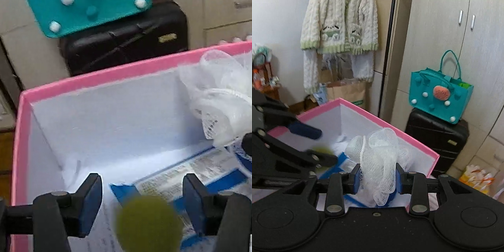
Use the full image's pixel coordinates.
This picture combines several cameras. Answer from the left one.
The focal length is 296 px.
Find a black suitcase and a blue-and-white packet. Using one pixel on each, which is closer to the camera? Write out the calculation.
Black suitcase: pixel (124, 41), depth ≈ 75.1 cm
Blue-and-white packet: pixel (219, 179), depth ≈ 23.9 cm
Comparison: 23.9 < 75.1
Closer to the camera: blue-and-white packet
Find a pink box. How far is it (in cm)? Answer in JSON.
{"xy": [96, 83], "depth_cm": 21.3}
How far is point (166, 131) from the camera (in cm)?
26.2
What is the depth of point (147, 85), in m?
0.223
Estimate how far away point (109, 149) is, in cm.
26.3
